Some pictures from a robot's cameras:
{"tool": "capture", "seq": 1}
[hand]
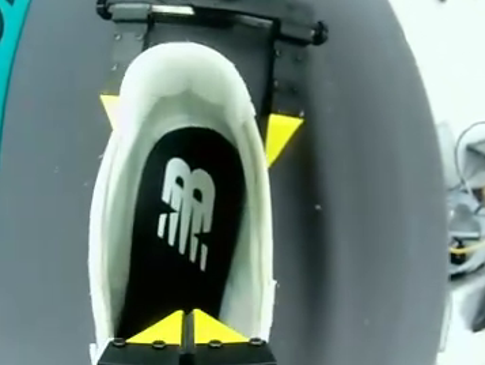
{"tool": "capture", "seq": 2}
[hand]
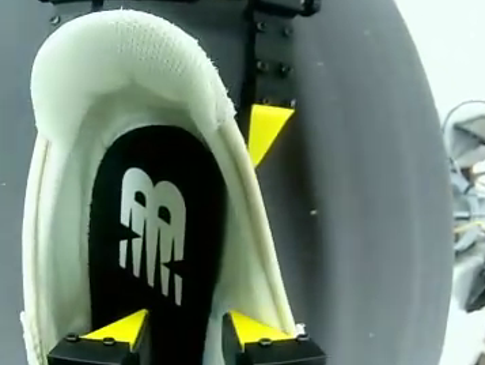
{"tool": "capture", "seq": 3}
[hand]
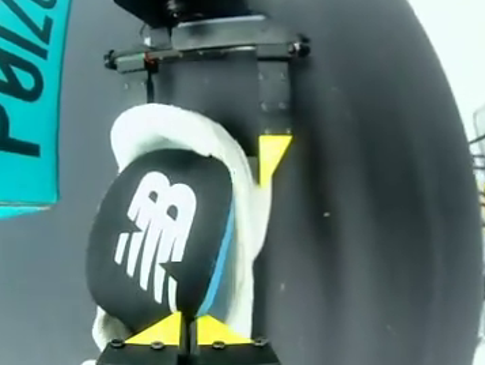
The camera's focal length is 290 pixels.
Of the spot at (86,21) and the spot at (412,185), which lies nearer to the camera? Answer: the spot at (412,185)
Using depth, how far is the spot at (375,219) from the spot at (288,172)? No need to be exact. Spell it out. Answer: eight centimetres
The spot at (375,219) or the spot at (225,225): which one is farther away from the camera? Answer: the spot at (375,219)
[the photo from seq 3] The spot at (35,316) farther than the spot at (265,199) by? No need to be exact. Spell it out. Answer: five centimetres
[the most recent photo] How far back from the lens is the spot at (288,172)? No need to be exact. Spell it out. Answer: twenty-two centimetres
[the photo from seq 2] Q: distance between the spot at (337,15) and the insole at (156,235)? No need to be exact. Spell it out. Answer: twenty-one centimetres
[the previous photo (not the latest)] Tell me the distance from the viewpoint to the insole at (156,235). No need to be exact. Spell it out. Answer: twelve centimetres
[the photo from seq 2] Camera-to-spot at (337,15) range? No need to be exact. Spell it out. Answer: nineteen centimetres
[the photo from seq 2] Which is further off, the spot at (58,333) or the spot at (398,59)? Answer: the spot at (398,59)
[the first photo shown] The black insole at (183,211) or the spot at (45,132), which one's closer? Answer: the black insole at (183,211)
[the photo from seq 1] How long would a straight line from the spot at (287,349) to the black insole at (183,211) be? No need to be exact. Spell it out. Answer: fourteen centimetres
